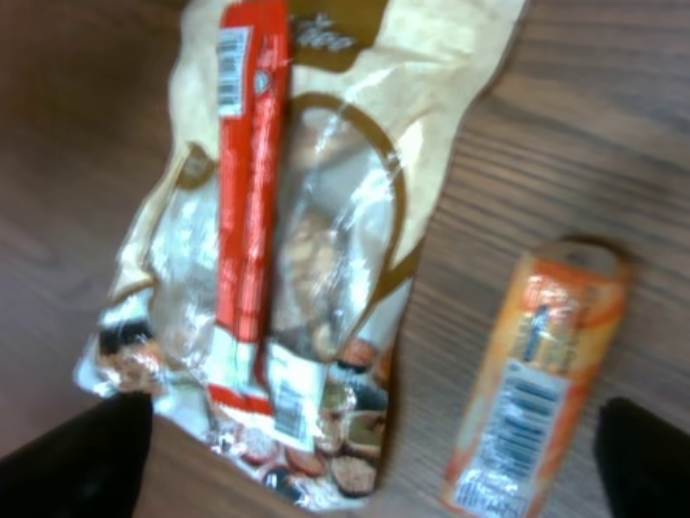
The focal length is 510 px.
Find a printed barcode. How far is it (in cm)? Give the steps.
Location: (233, 36)
Endpoints: (227, 116), (234, 28)
Size in the image = √((234 - 227)² + (116 - 28)²) = 88 px
Actual size ≈ 3.2 cm
Distance from the camera = focal length · actual size / size in the image = 510 · 3.2 / 88 = 18.5 cm
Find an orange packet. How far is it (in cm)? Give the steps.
Location: (564, 301)
Endpoints: (483, 362), (584, 399)
Size in the image = √((584 - 483)² + (399 - 362)²) = 108 px
Actual size ≈ 2.6 cm
Distance from the camera = focal length · actual size / size in the image = 510 · 2.6 / 108 = 12.3 cm
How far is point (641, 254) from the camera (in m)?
0.156
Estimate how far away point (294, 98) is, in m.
0.180
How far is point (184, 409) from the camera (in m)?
0.221
